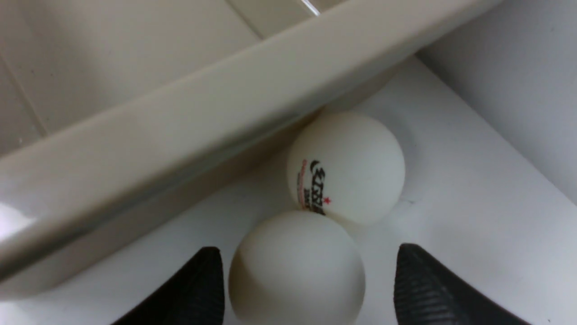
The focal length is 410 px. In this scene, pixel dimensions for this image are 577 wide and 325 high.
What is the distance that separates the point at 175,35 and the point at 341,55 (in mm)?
132

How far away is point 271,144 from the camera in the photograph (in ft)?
0.447

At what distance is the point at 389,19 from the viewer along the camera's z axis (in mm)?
73

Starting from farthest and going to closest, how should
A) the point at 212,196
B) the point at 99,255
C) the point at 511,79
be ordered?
the point at 511,79
the point at 212,196
the point at 99,255

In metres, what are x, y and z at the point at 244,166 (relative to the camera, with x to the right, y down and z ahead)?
(-0.019, -0.001, 0.142)

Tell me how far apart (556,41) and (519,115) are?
1.40 inches

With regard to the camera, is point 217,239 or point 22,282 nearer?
point 22,282

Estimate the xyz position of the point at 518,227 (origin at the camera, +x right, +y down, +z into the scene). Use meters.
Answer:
(0.084, 0.022, 0.157)

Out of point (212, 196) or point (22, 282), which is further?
point (212, 196)

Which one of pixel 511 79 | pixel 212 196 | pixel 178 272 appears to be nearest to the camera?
pixel 178 272

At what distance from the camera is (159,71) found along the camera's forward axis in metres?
0.168

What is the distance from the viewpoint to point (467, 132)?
17.6 cm

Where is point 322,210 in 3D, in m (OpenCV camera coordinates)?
(0.007, 0.012, 0.117)

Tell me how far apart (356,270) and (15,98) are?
0.141 m

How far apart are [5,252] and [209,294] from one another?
0.199 ft

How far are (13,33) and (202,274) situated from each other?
0.144m

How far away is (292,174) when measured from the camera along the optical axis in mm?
125

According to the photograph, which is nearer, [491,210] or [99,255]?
[99,255]

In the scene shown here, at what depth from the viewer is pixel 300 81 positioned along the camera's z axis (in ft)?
0.208

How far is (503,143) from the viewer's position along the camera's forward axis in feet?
0.578

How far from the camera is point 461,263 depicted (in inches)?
5.80

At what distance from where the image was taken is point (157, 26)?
179 millimetres
